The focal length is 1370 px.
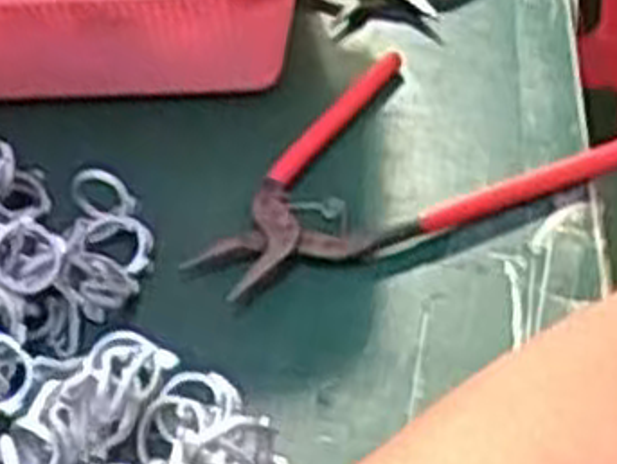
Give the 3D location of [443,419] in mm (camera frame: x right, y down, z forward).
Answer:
(29, 40, 301)

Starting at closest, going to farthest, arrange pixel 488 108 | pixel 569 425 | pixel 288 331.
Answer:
pixel 569 425 → pixel 288 331 → pixel 488 108

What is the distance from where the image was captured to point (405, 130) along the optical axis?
0.517 m

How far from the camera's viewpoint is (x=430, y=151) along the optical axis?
0.506 meters

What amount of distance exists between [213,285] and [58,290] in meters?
0.050

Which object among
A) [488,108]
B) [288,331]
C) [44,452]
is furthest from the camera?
[488,108]

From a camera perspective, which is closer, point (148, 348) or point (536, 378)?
point (536, 378)

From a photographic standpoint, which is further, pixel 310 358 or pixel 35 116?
pixel 35 116

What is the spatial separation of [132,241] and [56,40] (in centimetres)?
10.0

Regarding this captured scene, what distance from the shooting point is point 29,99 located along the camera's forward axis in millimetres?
547

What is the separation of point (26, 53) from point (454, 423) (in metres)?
0.286

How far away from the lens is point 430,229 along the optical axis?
1.519ft

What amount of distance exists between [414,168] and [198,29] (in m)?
0.094

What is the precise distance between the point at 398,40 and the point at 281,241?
0.462 feet

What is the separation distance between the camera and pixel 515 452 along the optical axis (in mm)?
289

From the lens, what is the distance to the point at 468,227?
1.530 ft

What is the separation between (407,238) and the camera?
462 millimetres

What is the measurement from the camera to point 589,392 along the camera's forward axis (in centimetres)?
30.3

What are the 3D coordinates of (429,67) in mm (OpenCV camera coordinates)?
(49, -66, 551)

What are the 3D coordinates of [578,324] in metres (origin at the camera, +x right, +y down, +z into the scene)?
(0.062, 0.021, 0.323)

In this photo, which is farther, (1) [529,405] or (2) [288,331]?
(2) [288,331]

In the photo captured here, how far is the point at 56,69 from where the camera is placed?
531 mm

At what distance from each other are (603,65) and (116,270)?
1.248 metres
